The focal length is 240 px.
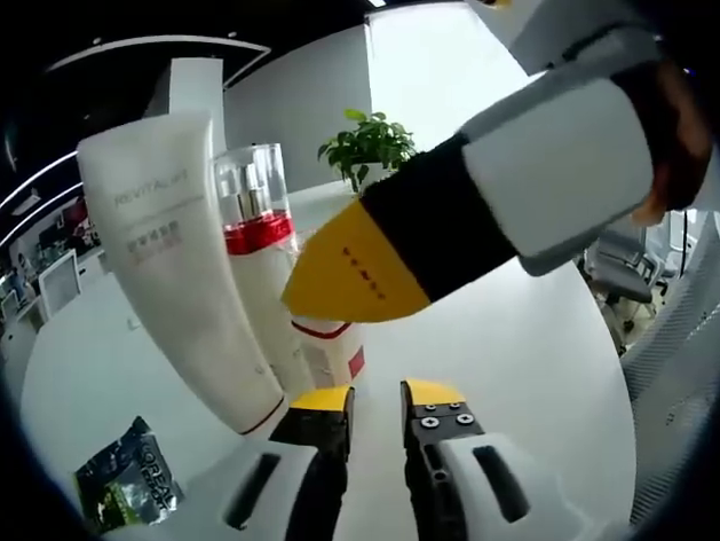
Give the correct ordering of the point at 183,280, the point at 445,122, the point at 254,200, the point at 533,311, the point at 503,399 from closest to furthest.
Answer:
1. the point at 183,280
2. the point at 254,200
3. the point at 503,399
4. the point at 533,311
5. the point at 445,122

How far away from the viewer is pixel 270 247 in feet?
0.357

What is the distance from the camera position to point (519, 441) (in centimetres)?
10.0

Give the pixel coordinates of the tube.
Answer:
[179, 260]

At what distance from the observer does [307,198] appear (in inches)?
38.47

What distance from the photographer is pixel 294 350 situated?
136 millimetres

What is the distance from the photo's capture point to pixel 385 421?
0.453ft

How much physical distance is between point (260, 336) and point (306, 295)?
0.071 m

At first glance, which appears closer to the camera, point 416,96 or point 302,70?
point 416,96

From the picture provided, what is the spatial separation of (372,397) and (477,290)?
0.592ft

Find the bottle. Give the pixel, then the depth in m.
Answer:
(264, 260), 0.107 m

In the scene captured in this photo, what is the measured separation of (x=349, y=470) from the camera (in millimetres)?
107

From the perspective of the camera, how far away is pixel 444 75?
1642 millimetres

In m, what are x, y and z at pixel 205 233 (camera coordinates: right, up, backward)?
(-0.060, 0.014, -0.079)

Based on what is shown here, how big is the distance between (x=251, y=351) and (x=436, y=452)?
92 mm

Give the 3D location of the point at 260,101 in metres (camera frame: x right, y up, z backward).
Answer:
(-1.437, 2.402, -2.608)

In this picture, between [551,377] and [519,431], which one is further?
[551,377]

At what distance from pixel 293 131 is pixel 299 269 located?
3198 millimetres

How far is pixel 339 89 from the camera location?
2.140 m

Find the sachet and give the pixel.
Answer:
(127, 484)
